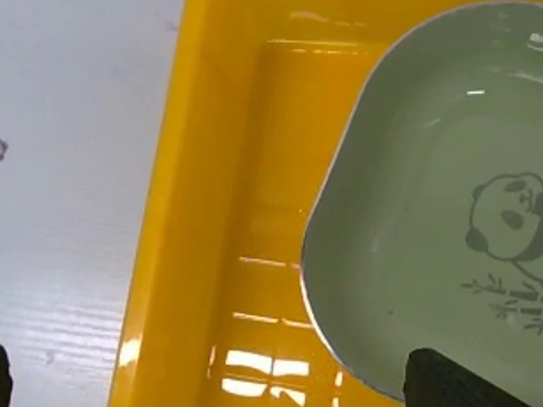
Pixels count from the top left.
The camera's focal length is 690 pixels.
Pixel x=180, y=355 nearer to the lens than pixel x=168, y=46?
Yes
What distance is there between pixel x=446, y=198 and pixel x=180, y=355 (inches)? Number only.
4.8
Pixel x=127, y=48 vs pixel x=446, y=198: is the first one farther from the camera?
Yes
